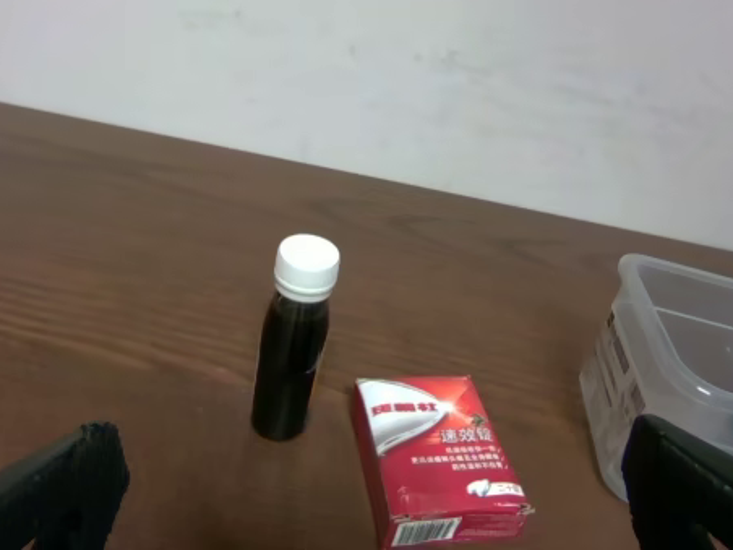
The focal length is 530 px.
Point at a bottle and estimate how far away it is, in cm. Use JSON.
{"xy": [295, 330], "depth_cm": 25.0}
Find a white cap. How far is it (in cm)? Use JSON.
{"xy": [310, 257], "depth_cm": 23.9}
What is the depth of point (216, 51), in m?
0.531
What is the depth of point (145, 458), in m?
0.267
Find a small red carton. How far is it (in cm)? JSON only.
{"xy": [446, 494], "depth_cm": 24.4}
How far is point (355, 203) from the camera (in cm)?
54.2
